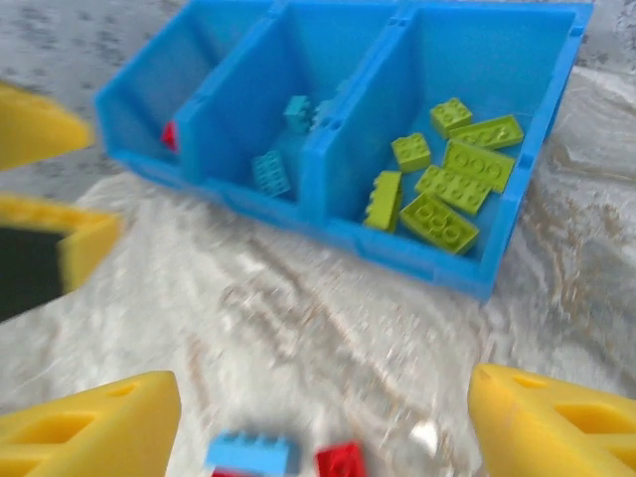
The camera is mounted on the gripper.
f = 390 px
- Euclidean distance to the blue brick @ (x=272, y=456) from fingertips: 21.8 centimeters.
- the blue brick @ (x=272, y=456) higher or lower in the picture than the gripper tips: Lower.
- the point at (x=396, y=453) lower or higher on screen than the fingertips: Lower.
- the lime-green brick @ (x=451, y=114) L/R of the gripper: Right.
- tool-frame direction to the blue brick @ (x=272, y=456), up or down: Down.
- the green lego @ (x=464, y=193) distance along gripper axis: 27.6 centimeters.
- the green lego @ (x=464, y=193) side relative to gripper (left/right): Right.
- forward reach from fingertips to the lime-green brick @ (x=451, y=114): 34.9 centimeters.
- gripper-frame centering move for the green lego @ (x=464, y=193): 13.6 centimeters right, 4.4 centimeters down.
